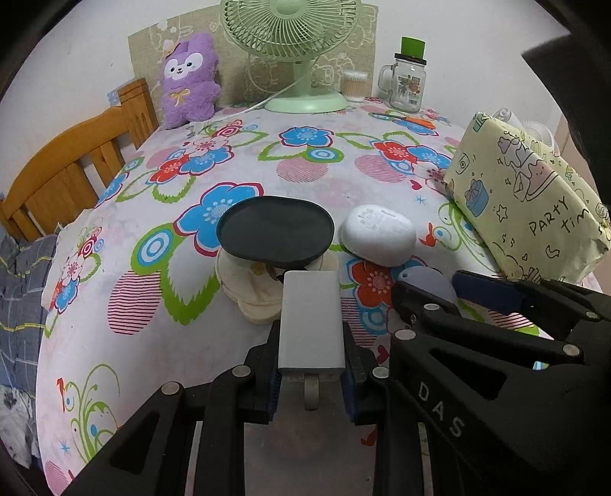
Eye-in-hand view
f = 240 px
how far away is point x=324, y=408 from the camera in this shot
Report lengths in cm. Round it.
10 cm

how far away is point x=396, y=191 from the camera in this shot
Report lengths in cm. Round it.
21 cm

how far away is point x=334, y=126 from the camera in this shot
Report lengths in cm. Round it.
31 cm

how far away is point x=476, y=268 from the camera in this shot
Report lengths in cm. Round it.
15 cm

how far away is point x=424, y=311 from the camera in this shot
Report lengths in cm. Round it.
8 cm

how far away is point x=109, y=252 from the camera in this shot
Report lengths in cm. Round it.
17 cm

